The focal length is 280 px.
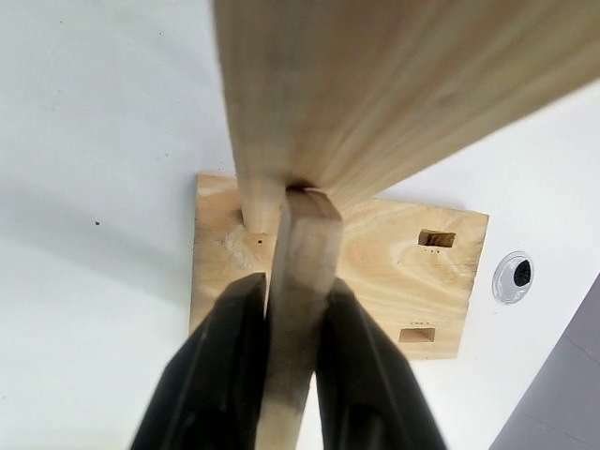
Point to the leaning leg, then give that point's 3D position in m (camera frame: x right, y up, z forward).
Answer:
(395,84), at (0.019, 0.030, 0.054)

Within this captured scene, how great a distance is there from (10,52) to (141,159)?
0.250ft

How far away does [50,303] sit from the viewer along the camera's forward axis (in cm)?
16.5

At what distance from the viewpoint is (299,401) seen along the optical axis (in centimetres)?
7.8

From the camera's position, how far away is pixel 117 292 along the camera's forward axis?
17.2 cm

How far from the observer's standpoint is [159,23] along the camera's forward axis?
14.9 centimetres

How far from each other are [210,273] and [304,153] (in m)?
0.111

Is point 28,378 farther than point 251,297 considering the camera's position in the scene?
Yes

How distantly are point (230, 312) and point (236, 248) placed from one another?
0.092m

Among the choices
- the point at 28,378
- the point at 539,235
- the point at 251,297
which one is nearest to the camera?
the point at 251,297

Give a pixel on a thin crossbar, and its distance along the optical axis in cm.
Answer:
(298, 280), 6.6 cm

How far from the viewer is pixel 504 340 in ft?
0.905

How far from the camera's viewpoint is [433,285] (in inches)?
7.68

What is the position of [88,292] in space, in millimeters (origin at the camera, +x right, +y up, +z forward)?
(-124, -29, 168)

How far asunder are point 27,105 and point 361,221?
18.8cm

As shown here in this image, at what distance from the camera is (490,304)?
10.42 inches

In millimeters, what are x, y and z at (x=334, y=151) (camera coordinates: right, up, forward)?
(9, 23, 69)

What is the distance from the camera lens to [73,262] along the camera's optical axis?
163mm

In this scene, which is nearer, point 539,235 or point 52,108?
point 52,108
